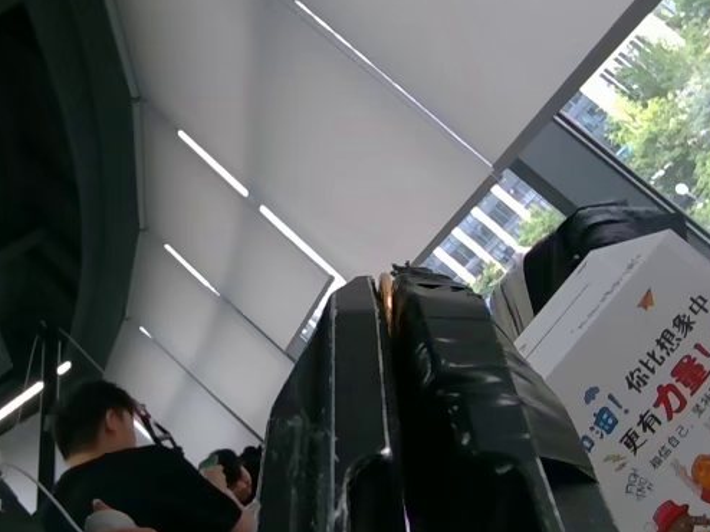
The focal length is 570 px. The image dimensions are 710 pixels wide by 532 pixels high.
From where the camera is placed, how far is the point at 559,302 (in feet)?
1.414

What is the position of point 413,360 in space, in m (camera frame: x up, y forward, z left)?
(-0.012, 0.073, -0.007)

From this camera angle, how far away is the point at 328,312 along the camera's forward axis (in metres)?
0.083

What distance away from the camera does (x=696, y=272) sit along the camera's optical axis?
0.347 metres

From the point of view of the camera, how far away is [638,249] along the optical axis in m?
0.373

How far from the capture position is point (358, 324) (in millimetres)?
76

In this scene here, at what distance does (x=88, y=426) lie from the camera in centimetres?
115.0

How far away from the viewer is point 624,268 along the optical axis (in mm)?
370

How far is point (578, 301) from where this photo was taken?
1.298 ft

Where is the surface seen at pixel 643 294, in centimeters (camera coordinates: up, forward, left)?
(-1.6, 34.7, -17.2)

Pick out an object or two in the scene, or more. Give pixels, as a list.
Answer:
- seated person [135,506]

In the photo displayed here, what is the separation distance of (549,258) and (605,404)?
1.992 ft

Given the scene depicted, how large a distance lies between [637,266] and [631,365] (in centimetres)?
6.0
